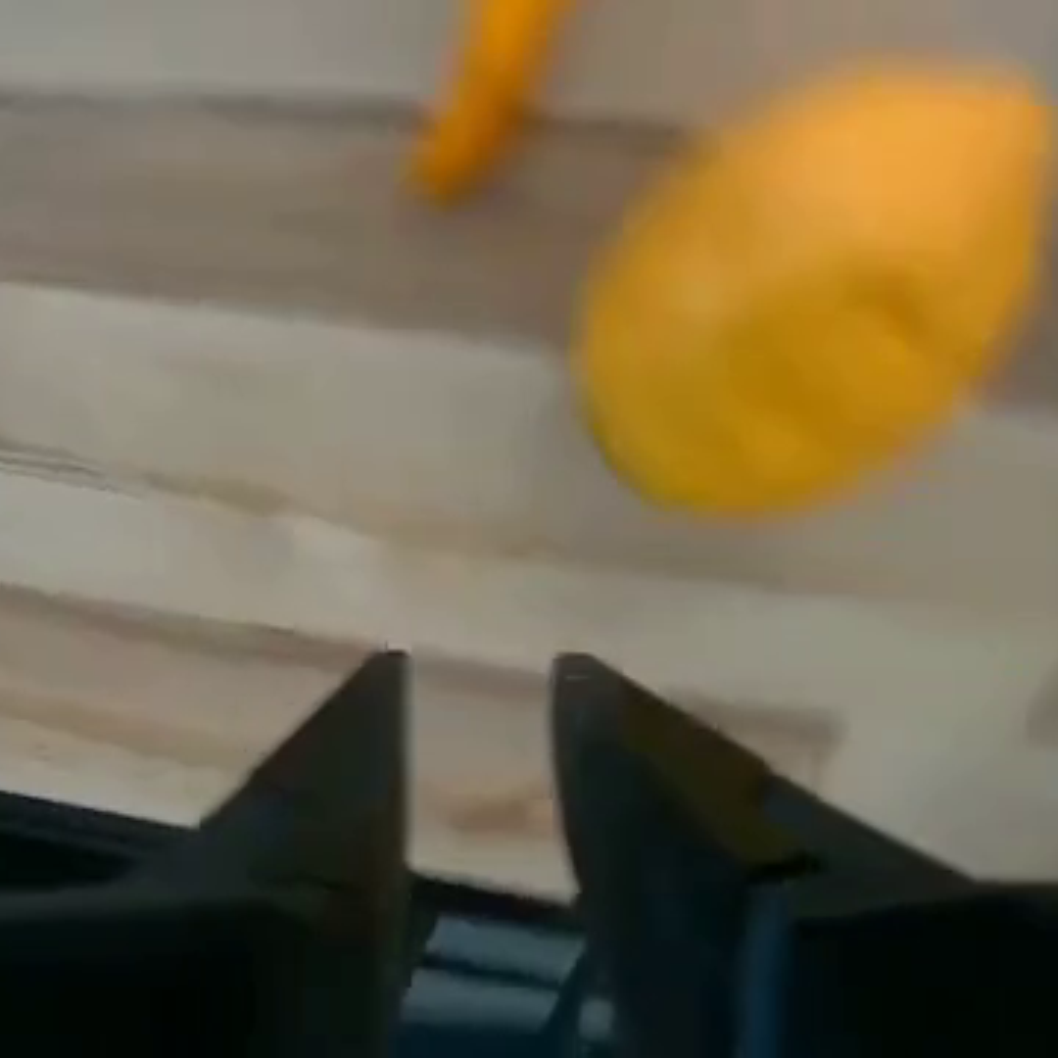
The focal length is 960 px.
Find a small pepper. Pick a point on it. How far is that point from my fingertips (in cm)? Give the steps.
Where the fingertips would meet: pixel (497, 695), depth ≈ 10.9 cm
Small pepper: pixel (483, 98), depth ≈ 15.7 cm
Ahead = object depth - fingertip depth = 15.7 - 10.9 = 4.8 cm
Right of the fingertips ≈ 0.2 cm
Down from the fingertips ≈ -9.1 cm
Total distance = √(ahead² + right² + down²) = √(4.8² + 0.2² + (-9.1)²) = 10.3 cm
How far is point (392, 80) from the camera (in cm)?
16.5
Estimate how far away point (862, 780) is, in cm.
24.3
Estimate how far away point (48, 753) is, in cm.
30.3
